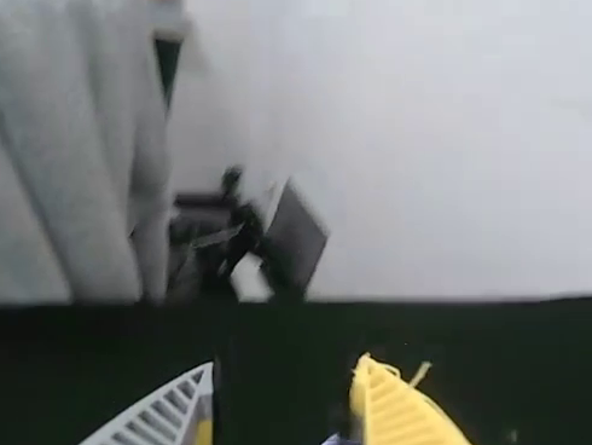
- Does the camera see the spot at pixel <21, 400> from a shorter distance than the spot at pixel <400, 358>?
- Yes
- Let me know the depth of the spot at pixel <54, 383>.
- 358 millimeters
- How far are the spot at pixel <417, 369> and the spot at pixel <400, 358> from each other?
- 16 millimeters
